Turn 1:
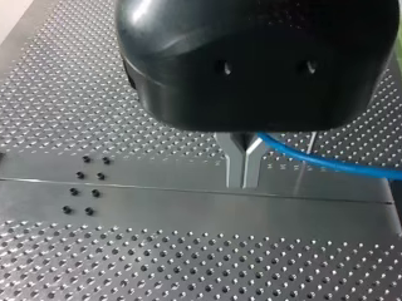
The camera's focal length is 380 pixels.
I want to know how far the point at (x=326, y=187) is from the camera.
Depth: 21.4 inches.
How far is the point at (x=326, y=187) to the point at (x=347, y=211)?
That's roughly 1.8 inches.
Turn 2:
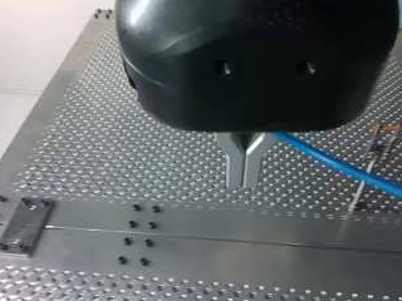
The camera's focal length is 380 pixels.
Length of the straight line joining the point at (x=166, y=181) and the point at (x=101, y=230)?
About 5.1 inches apart.
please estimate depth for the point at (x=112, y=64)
Approximately 35.0 inches.
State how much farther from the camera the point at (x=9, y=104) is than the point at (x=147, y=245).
Looks like 54.3 inches.
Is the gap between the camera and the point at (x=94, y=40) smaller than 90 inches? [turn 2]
yes
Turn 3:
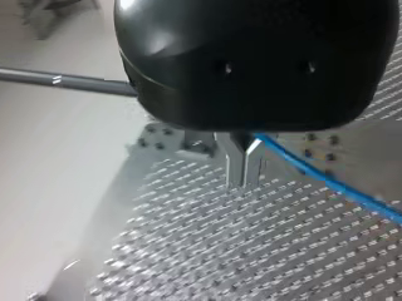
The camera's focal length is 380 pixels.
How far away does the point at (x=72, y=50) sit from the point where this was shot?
Around 72.9 inches.
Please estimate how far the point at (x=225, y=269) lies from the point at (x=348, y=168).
I'd say 8.0 inches.
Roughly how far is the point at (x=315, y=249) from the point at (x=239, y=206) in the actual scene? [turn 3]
It's about 4.2 inches.
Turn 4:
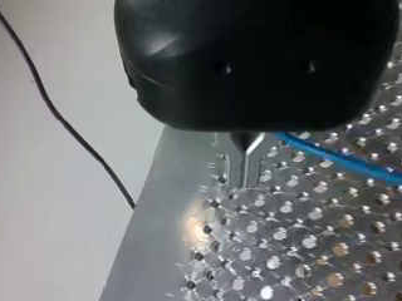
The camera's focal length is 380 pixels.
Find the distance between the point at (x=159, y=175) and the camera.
The point at (x=159, y=175) sits about 12.0 inches away.
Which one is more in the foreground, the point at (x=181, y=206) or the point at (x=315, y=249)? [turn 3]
Going with the point at (x=315, y=249).
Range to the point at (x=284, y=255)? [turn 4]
About 10.1 inches.
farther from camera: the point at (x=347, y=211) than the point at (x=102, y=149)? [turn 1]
no
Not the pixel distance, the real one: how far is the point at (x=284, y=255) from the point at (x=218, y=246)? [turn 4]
1.8 inches
